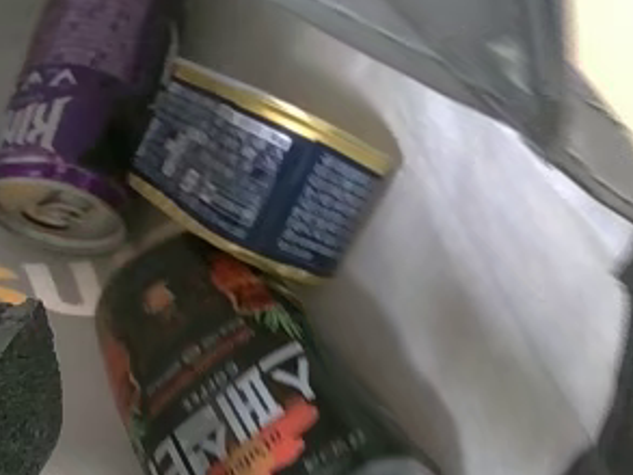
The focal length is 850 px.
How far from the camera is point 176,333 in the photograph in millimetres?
261

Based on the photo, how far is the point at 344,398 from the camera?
0.238 m

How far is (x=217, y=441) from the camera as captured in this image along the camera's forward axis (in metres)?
0.236

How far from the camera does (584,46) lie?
1.186 feet

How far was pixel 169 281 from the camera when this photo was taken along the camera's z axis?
274 millimetres

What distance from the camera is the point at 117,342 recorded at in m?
0.277

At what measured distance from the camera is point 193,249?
11.00 inches

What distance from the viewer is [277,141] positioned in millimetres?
253

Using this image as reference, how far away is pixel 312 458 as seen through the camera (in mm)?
225
